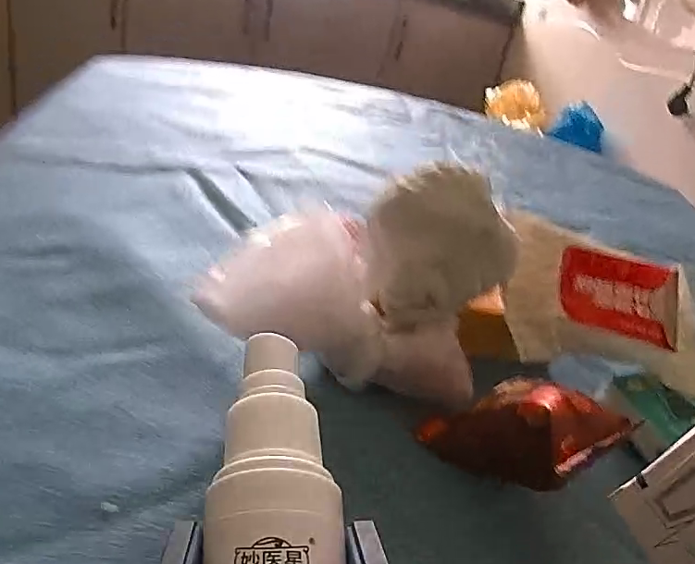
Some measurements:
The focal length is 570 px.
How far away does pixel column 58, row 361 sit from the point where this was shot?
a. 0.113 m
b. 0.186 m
b
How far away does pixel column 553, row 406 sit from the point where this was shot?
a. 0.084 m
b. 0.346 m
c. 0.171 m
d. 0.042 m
c
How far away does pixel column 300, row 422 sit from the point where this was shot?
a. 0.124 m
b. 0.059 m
a
